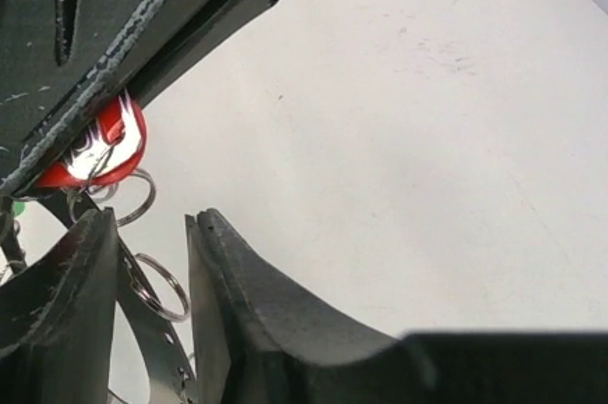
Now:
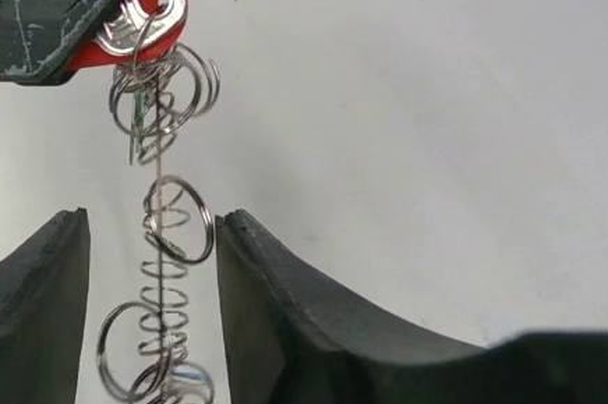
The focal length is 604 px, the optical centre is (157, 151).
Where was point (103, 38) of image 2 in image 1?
moved
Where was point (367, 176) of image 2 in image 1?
[390, 290]
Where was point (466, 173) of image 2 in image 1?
[492, 298]
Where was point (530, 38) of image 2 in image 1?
[574, 163]
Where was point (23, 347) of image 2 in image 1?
on the gripper
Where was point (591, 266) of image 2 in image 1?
out of view
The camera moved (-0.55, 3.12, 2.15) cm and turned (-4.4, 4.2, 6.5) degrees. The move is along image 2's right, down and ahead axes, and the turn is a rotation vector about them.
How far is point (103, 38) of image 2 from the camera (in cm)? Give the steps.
In image 1: it moved, so can't triangulate
Depth ≈ 12.2 cm
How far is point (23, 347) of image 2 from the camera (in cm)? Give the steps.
In image 1: it moves with the camera, so can't triangulate
Depth ≈ 7.8 cm
